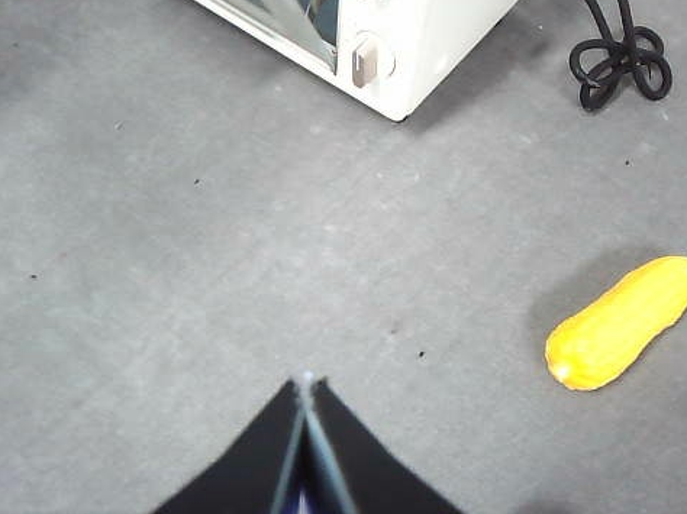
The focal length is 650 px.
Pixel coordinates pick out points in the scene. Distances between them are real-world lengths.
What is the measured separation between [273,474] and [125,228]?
418 millimetres

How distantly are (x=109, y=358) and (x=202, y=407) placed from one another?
72 millimetres

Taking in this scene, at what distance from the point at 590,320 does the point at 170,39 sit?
0.412 meters

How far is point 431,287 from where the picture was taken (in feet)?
1.535

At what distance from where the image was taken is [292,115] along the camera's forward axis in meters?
0.537

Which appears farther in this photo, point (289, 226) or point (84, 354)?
point (289, 226)

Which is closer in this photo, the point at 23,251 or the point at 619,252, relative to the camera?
the point at 23,251

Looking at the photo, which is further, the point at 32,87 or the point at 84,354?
the point at 32,87

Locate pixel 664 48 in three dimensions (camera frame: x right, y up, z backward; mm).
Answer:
(282, 184, -597)

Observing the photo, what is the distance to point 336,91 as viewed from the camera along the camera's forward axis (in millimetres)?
552

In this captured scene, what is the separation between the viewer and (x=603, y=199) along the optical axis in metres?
0.514

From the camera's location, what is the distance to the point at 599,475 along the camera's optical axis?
0.411 metres

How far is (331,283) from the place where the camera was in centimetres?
46.5

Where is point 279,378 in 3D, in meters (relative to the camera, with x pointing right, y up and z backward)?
(-0.043, -0.081, -0.428)

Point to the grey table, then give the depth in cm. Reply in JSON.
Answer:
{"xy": [126, 215], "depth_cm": 48.0}

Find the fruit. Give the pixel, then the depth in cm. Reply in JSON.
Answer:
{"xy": [623, 323], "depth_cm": 41.8}

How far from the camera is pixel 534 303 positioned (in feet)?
1.531

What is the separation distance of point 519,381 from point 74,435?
11.35 inches

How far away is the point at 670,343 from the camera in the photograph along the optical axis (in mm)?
458
